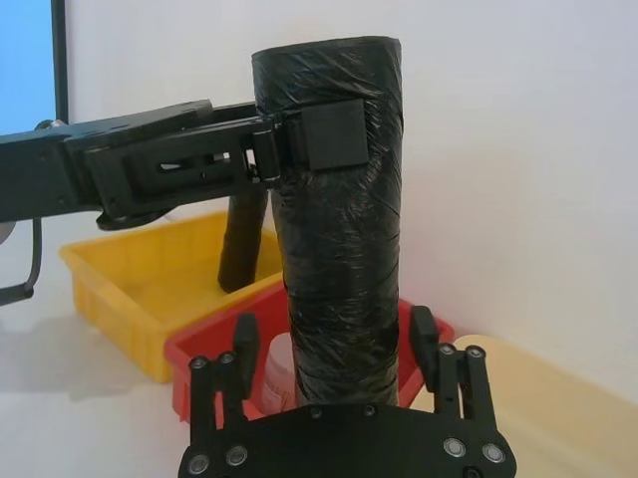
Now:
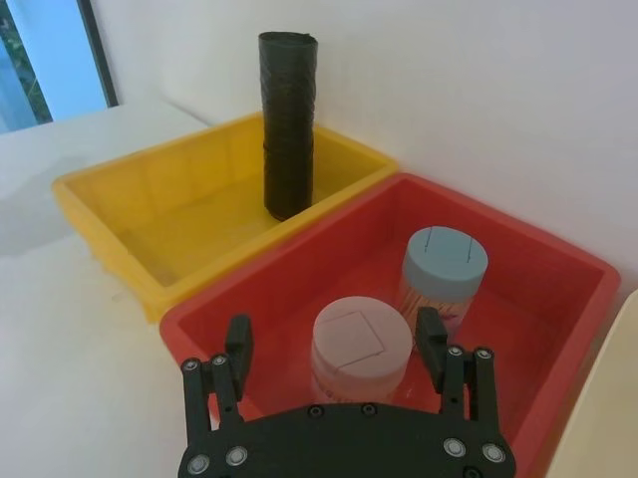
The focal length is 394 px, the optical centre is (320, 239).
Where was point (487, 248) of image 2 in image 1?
hidden
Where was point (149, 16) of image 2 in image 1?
hidden
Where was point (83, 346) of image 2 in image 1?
[73, 376]
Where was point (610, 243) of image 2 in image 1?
[450, 312]
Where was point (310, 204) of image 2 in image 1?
[253, 282]
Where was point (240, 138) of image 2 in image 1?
[202, 228]
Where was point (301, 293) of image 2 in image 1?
hidden
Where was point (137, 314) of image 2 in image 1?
[118, 354]
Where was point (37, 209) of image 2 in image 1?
[18, 270]
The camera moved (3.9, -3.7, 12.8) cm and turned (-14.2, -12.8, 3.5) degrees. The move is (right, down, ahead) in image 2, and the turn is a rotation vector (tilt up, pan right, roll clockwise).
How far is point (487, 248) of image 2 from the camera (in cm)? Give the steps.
Same point in image 1: hidden, so can't triangulate
Estimated depth ≈ 30.7 cm
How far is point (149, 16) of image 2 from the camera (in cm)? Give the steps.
Same point in image 1: hidden, so can't triangulate
Estimated depth ≈ 56.1 cm
